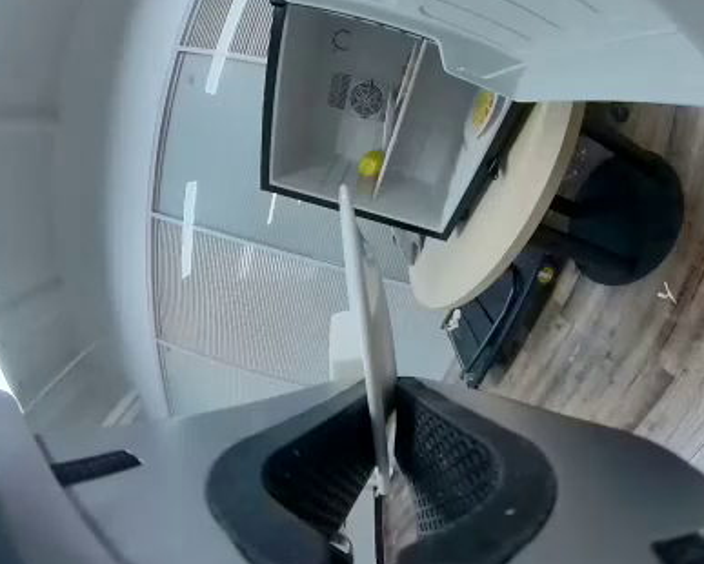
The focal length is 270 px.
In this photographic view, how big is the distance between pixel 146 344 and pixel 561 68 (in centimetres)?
301.7

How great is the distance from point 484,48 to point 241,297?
1956 millimetres

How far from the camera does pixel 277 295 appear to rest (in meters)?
1.88

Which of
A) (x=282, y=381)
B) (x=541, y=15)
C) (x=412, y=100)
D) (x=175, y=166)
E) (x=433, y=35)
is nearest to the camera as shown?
(x=541, y=15)

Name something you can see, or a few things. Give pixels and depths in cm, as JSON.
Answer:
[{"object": "plate", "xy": [362, 304], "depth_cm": 9.5}]

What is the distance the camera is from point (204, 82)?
1350mm

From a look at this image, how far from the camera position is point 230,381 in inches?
89.71

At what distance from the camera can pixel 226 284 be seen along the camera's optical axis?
1.88 m

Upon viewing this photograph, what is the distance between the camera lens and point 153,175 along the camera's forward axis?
1605 millimetres

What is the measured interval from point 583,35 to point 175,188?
208.5 centimetres

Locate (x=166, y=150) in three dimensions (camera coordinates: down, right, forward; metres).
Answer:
(-0.824, -1.251, 1.539)

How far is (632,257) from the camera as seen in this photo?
2.205 feet

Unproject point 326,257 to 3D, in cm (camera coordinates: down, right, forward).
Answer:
(-15.3, -16.3, 173.6)

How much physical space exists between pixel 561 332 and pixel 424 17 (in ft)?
4.10

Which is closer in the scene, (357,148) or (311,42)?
(311,42)

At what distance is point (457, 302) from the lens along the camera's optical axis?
566 mm

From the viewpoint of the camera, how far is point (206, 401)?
2434mm

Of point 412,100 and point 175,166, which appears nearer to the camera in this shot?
point 412,100
